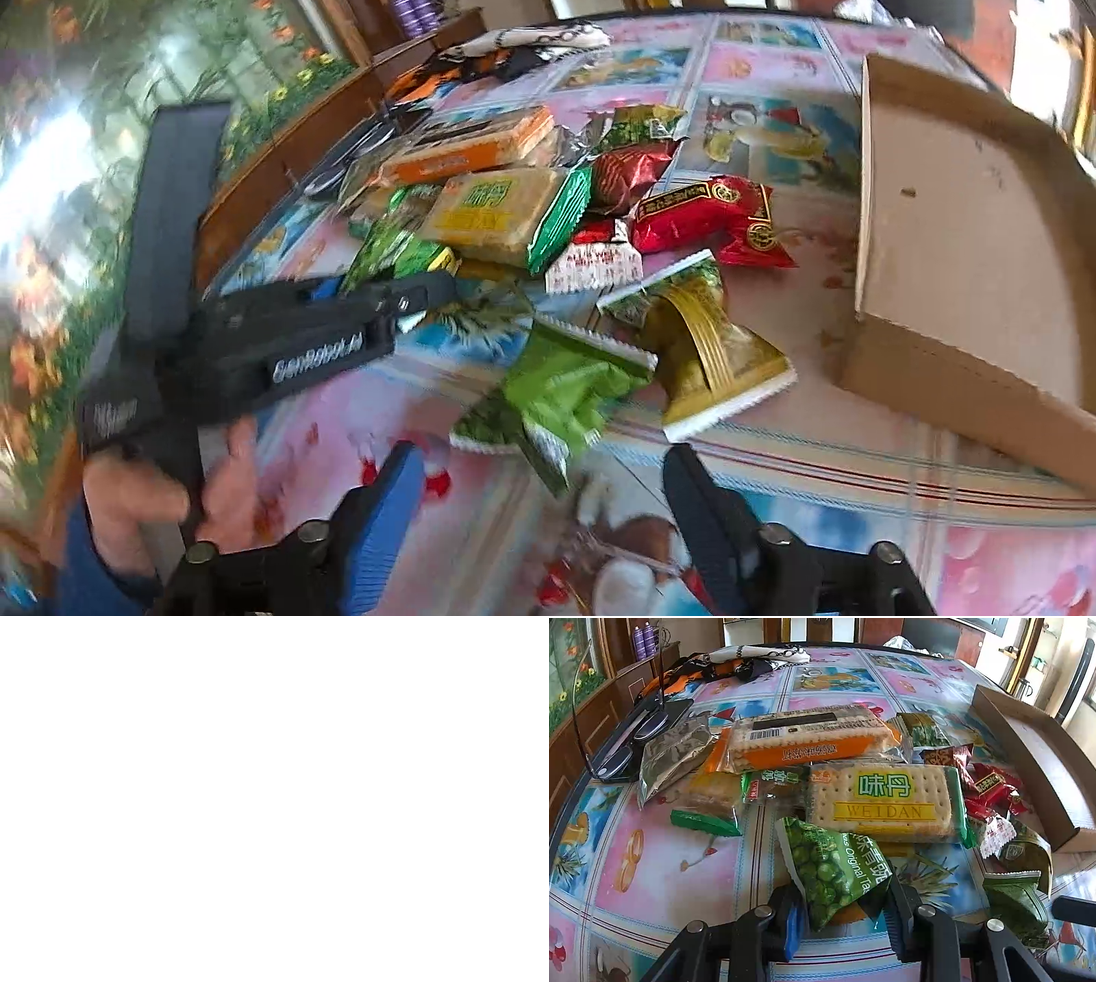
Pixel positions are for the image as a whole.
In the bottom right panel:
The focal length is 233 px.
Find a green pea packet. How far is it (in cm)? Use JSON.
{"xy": [835, 869], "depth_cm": 9.0}
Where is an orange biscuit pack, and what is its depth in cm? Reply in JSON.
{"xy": [804, 740], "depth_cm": 13.6}
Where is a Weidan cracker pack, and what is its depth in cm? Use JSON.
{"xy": [884, 805], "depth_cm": 13.4}
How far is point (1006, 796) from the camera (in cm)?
16.9
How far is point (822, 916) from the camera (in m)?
0.084
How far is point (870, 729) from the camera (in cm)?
14.7
